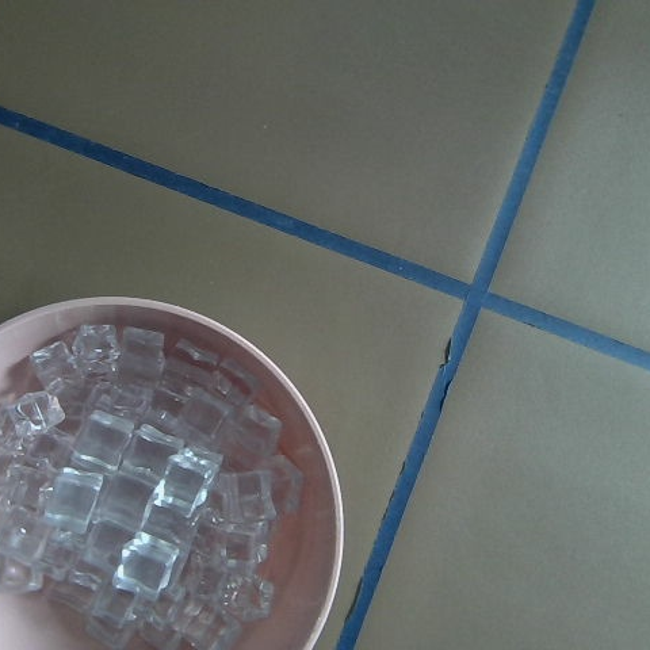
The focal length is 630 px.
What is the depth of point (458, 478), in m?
0.37
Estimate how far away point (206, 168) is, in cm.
37.0
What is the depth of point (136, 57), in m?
0.37
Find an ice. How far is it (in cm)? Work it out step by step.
Location: (72, 500)
Opposite edges: (62, 528), (81, 472)
Span in the image = √((81 - 62)² + (528 - 472)²) = 59 px
Physical span ≈ 3.1 cm
Distance from the camera = focal length · physical span / span in the image = 630 · 3.1 / 59 = 33.1 cm
